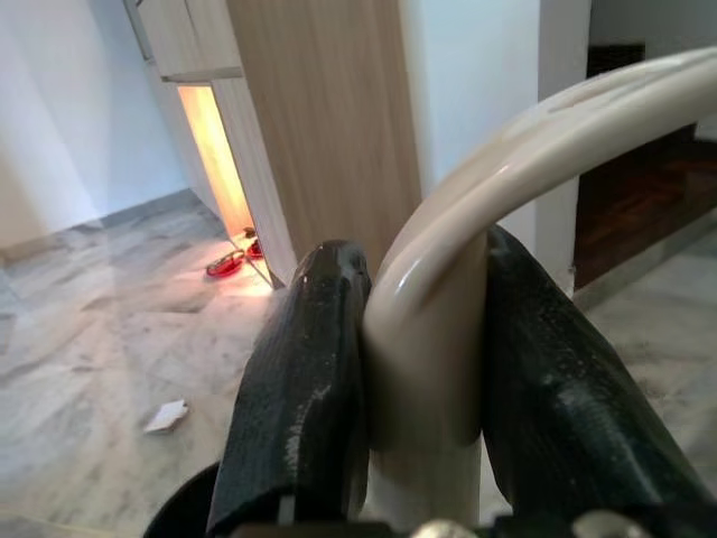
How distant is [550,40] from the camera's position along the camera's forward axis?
35.47 inches

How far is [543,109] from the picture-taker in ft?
0.22

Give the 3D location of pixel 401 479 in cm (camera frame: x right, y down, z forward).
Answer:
(0.8, 3.6, 7.7)

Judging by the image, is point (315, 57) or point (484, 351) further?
point (315, 57)

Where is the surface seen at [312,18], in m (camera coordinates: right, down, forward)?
(-0.106, -0.579, 1.061)

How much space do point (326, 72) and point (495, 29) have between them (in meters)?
0.40

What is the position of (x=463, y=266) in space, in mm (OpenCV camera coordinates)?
(14, 0, 62)

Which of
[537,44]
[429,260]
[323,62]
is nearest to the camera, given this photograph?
[429,260]

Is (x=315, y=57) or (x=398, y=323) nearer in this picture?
(x=398, y=323)

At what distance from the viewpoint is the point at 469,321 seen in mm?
66

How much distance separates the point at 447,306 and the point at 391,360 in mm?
12

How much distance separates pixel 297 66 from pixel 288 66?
0.02m

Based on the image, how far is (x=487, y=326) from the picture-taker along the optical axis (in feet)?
0.23

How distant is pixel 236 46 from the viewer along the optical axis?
1.01 m

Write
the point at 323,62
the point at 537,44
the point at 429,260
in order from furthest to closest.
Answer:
the point at 323,62 → the point at 537,44 → the point at 429,260

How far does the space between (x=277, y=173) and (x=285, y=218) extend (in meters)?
0.12

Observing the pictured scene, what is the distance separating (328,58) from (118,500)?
1.13m

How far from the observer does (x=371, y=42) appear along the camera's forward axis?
3.779ft

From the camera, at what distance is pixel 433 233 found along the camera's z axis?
61mm

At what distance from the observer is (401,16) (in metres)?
1.17

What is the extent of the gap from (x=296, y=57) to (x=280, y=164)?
25.2cm

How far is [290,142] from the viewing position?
3.737 feet
